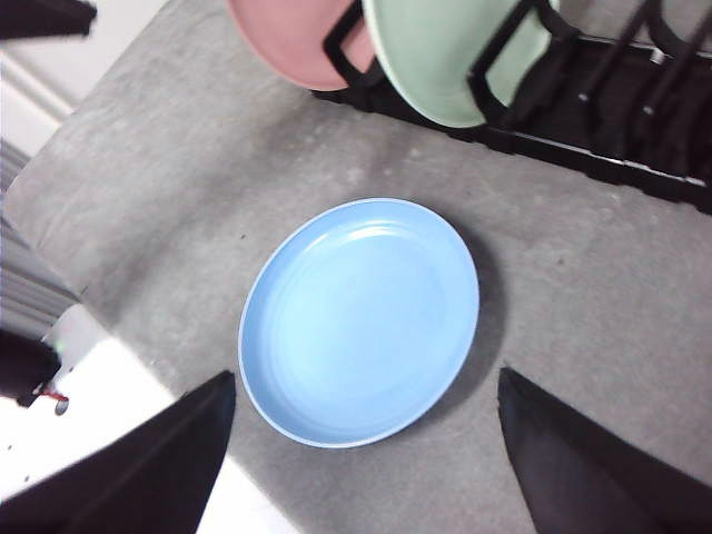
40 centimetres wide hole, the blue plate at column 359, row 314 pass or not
Yes
